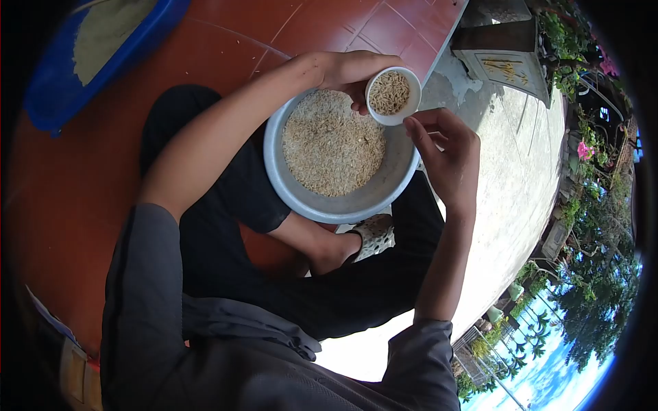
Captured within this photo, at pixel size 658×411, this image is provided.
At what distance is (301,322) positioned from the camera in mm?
417

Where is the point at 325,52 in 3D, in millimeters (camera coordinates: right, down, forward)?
(-2, -186, 197)

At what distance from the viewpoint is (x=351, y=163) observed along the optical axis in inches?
16.52

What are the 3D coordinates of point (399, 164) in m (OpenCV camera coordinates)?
(0.153, -0.098, 0.421)

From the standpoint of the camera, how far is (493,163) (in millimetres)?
1095

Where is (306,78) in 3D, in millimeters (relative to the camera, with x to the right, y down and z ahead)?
(-24, -158, 215)

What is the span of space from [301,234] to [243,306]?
7.52 inches

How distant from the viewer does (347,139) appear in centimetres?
39.2

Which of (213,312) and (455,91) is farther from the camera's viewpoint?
(455,91)

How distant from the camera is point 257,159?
0.305 m

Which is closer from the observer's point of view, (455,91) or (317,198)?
(317,198)

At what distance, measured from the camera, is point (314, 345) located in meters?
0.422

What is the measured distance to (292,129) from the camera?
35.2 centimetres

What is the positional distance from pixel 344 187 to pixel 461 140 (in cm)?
27.9

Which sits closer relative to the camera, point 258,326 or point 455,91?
point 258,326

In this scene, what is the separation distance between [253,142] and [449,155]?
0.868 feet

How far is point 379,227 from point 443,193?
38.5cm

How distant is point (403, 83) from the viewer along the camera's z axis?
0.775ft

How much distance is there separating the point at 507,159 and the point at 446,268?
160.9 cm

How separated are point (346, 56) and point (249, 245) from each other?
16.09 inches

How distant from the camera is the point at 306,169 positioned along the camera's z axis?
394 mm
